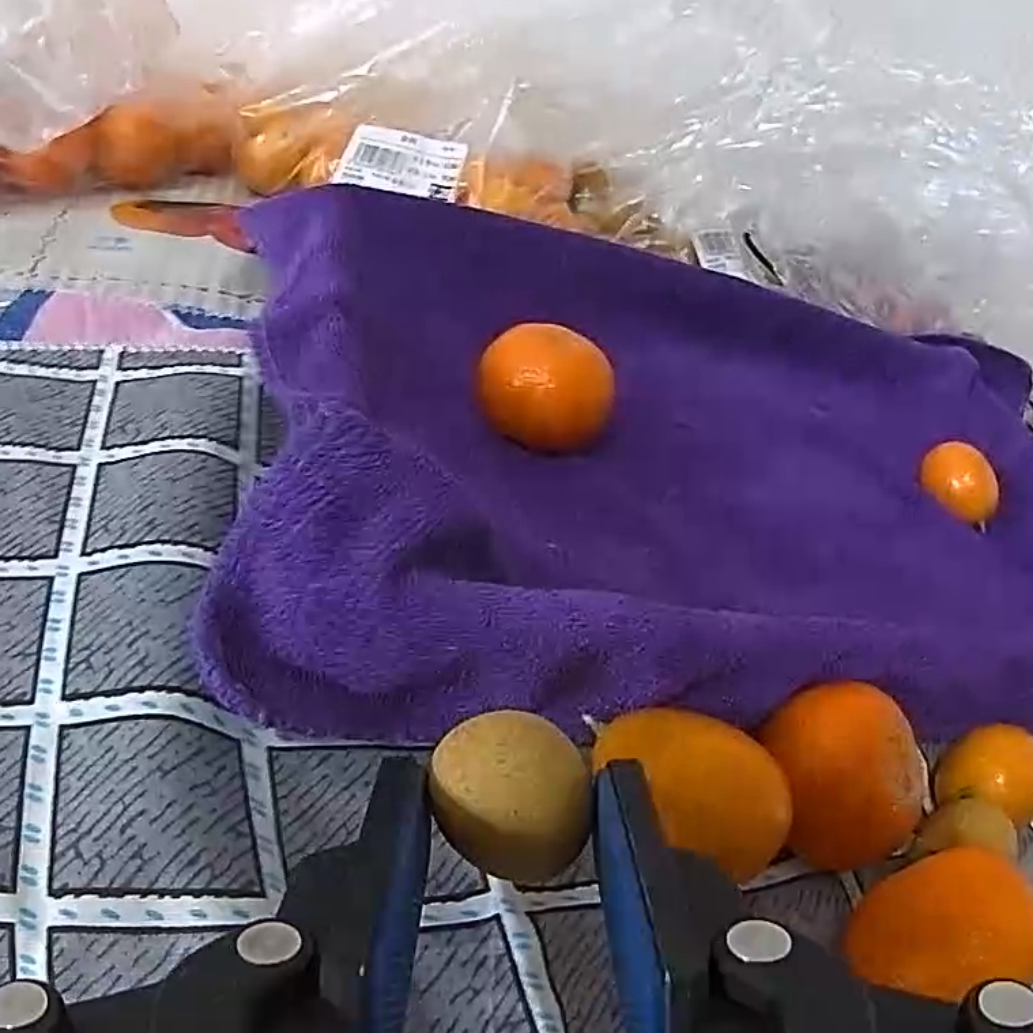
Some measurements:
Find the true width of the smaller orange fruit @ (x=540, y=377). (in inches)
about 1.6 inches

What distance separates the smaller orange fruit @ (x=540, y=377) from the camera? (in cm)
about 22.9 centimeters

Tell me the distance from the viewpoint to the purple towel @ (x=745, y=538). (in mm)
about 245 millimeters

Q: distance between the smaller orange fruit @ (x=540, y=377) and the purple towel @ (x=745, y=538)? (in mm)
about 78 millimeters

